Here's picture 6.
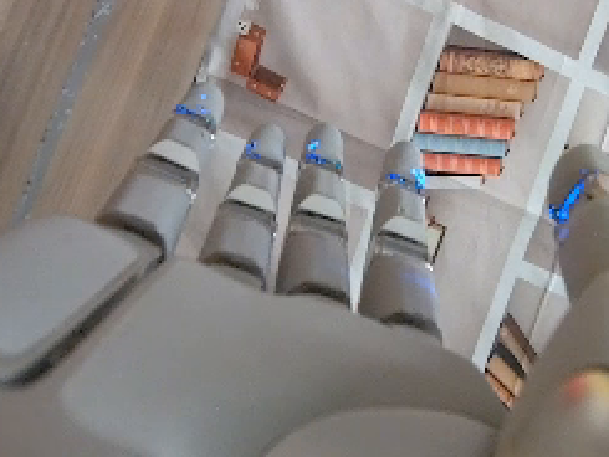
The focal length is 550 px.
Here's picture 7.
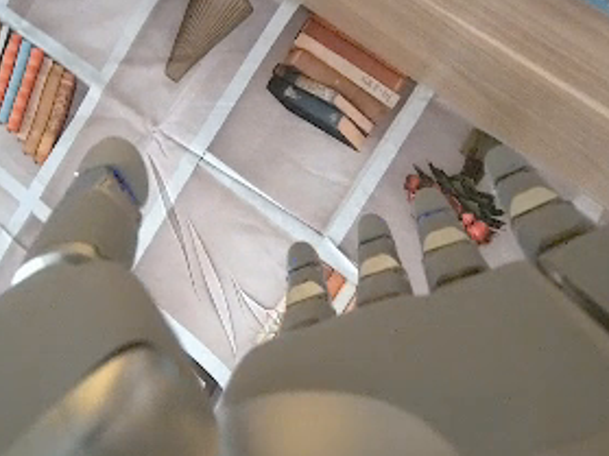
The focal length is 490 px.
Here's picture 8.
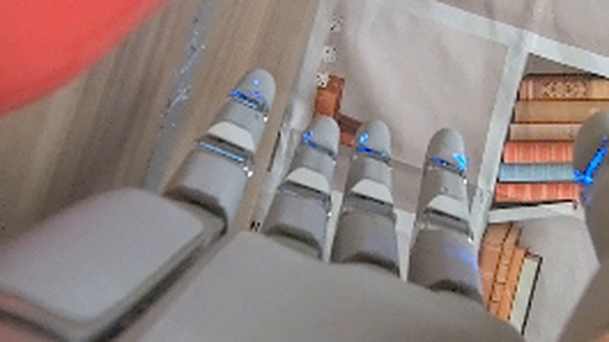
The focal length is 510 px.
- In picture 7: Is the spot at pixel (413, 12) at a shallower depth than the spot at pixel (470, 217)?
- yes
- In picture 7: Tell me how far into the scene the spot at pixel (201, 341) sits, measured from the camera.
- 0.50 meters
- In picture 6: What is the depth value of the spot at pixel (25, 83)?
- 0.23 meters
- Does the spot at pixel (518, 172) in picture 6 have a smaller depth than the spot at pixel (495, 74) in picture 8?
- no
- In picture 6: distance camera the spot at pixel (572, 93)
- 0.53 meters
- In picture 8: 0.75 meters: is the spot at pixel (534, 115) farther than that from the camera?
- no
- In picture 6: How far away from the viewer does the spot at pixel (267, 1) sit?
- 0.51 meters
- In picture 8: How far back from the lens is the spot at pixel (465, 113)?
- 0.48 meters
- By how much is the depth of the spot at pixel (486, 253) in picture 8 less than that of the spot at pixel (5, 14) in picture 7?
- 0.09 meters
